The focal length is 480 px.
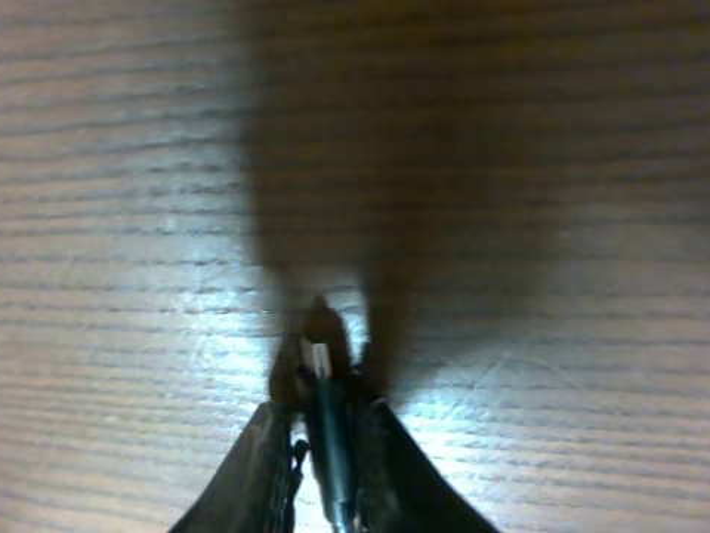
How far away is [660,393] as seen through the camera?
8.8cm

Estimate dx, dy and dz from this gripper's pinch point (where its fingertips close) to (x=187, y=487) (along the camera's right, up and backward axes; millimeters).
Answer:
(-31, -19, -18)

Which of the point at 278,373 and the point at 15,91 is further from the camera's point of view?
the point at 278,373

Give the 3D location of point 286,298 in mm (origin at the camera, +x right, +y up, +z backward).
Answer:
(-12, -6, -84)

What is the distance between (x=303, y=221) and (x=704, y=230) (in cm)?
5.8

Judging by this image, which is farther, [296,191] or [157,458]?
[157,458]

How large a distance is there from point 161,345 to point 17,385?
0.134ft

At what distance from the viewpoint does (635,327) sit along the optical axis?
8.2cm

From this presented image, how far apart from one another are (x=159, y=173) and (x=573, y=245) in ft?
0.215

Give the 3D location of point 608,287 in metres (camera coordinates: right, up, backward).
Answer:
(0.039, -0.003, -0.079)

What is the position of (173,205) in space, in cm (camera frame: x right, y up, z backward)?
(-3.0, 1.0, -7.7)

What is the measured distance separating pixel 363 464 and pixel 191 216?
0.154 ft

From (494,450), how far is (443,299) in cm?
3.7

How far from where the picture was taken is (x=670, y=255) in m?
0.076

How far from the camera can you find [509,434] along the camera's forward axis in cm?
9.5

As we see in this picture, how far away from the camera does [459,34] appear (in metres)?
0.063

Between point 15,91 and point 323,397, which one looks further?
point 323,397

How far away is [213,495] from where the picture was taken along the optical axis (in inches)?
2.48

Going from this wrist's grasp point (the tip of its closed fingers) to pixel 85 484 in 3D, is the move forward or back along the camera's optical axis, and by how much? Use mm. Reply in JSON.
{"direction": "forward", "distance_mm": 21}

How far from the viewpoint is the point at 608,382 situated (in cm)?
8.8

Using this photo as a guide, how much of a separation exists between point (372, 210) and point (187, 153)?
3.0cm

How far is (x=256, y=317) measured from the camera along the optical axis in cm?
8.7

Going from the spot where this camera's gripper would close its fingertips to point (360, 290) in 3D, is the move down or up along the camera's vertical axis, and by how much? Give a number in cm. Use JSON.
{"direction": "up", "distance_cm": 3.0}

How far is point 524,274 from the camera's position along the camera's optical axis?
7.9 centimetres

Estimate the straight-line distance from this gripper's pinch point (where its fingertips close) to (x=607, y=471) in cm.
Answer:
5.9
